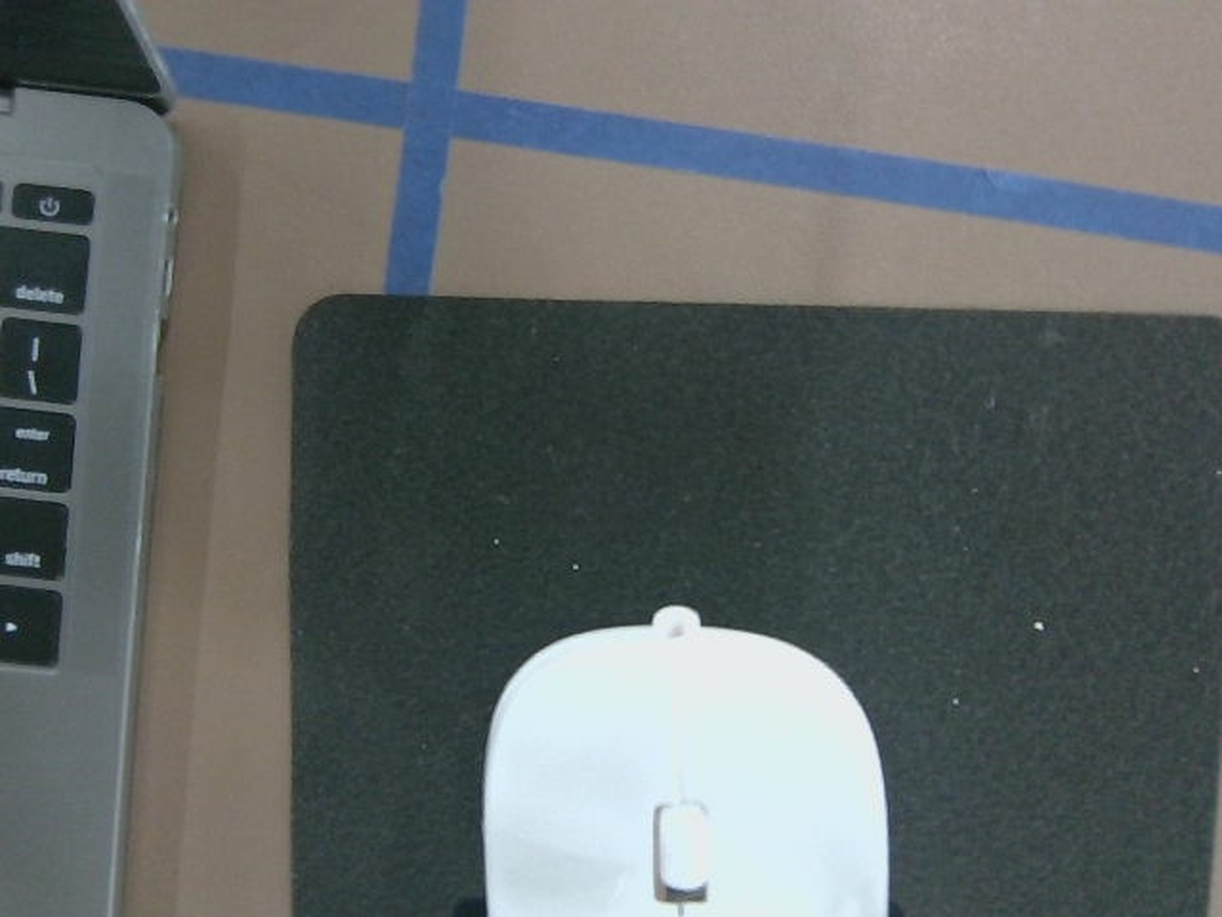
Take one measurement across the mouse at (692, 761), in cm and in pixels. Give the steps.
True size ≈ 6.3 cm
Opposite edges: (484, 761), (881, 761)
Size in the image = 881 − 484 = 397 px
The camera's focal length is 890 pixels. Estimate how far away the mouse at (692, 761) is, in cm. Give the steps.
Distance = focal length × true size ÷ size in the image = 890 × 6.3 ÷ 397 = 14.1 cm
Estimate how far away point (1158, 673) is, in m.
0.198
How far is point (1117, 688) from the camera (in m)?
0.198
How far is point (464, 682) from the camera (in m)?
0.198
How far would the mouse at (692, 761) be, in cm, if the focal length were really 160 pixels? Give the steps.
Distance = focal length × true size ÷ size in the image = 160 × 6.3 ÷ 397 = 2.5 cm
